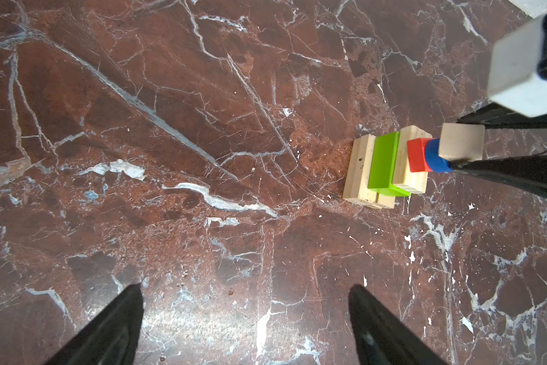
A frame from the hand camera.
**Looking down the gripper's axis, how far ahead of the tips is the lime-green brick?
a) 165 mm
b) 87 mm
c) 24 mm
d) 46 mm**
a) 165 mm

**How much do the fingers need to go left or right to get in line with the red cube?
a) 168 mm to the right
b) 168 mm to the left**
a) 168 mm to the right

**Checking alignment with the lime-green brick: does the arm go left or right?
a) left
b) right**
b) right

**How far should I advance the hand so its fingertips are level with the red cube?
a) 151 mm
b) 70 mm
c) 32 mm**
a) 151 mm

